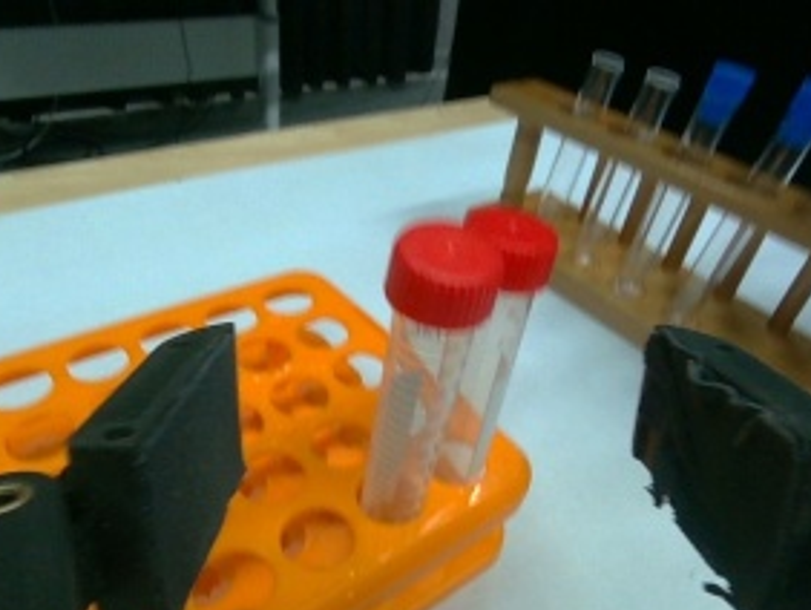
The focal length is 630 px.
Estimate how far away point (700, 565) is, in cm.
21.3
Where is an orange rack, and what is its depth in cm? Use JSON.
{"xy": [317, 582], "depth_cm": 14.2}
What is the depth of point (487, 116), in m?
0.596
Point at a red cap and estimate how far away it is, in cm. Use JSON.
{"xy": [444, 271], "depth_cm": 10.8}
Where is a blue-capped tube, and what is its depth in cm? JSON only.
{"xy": [723, 260], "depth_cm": 29.0}
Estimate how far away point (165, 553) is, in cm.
7.2
